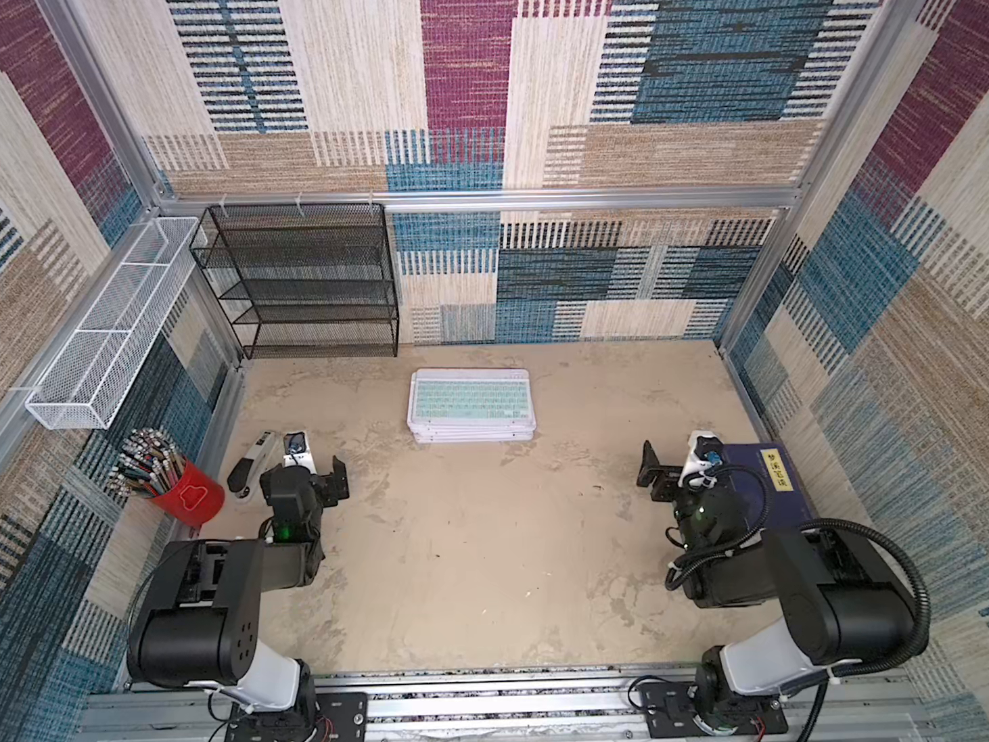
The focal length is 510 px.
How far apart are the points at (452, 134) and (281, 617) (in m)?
0.86
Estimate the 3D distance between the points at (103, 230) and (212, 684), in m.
0.74
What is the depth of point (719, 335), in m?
1.25
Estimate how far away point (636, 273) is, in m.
1.13
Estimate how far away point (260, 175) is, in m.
0.93
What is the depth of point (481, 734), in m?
0.74
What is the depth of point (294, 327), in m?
1.21
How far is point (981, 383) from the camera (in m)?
0.65
